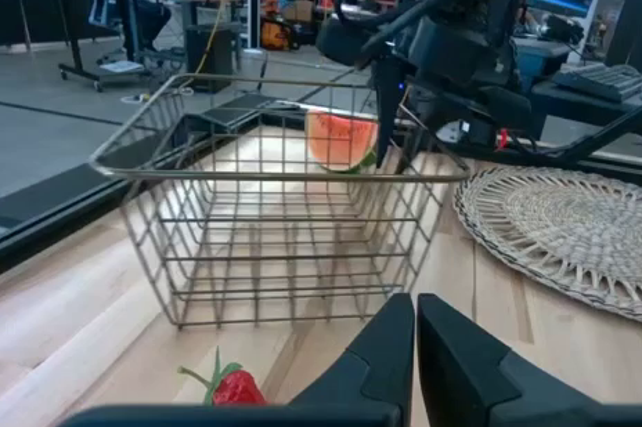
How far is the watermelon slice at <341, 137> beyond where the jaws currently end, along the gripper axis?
Around 39.3 cm to go.

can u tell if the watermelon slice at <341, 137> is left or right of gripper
The answer is left.

